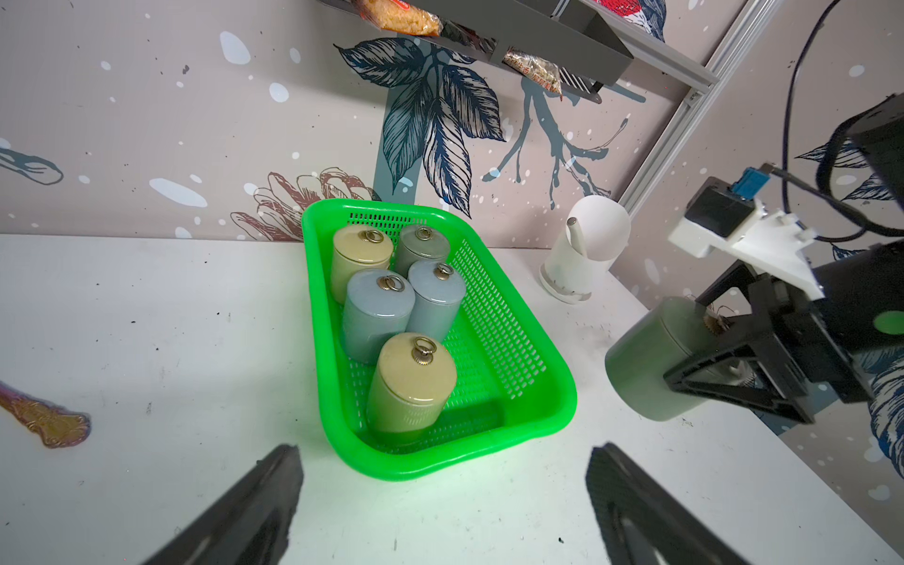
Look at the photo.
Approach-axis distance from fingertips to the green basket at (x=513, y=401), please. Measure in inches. 9.0
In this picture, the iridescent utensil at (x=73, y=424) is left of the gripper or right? left
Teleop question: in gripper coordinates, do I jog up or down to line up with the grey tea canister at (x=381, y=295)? down
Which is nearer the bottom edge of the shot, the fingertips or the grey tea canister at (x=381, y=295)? The fingertips.
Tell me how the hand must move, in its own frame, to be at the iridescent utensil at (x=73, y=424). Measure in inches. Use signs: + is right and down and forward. [-12.3, +5.4, +4.8]
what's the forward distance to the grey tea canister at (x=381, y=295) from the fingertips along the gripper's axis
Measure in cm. 24.9
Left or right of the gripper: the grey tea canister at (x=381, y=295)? left
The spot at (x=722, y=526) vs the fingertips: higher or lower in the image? Lower.
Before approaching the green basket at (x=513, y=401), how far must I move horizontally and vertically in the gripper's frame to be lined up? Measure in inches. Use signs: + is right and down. [+3.3, +8.8]
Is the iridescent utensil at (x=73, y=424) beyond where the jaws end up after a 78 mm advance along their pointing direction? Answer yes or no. Yes.
